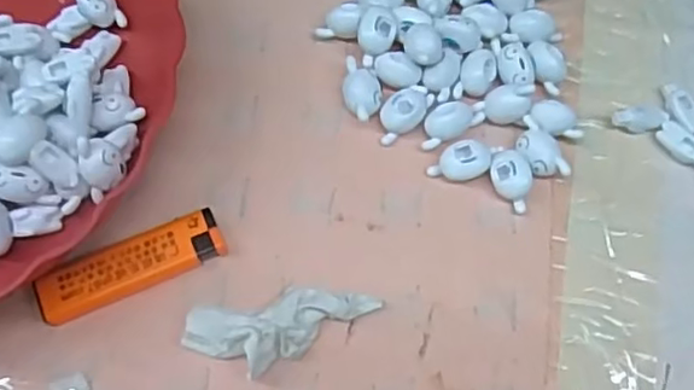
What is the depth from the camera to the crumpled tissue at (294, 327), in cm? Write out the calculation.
Edges: (181, 343), (383, 302)
Physical size parallel to the image plane ≈ 8.7 cm
Size in pixels = √((383 − 181)² + (343 − 302)²) = 206 px
Focal length ≈ 700 px
Depth = focal length × physical size ÷ size in pixels = 700 × 8.7 ÷ 206 = 29.6 cm
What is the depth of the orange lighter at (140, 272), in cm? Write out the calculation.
Edges: (38, 304), (219, 228)
Physical size parallel to the image plane ≈ 8.6 cm
Size in pixels = √((219 − 38)² + (304 − 228)²) = 196 px
Depth = focal length × physical size ÷ size in pixels = 700 × 8.6 ÷ 196 = 30.7 cm
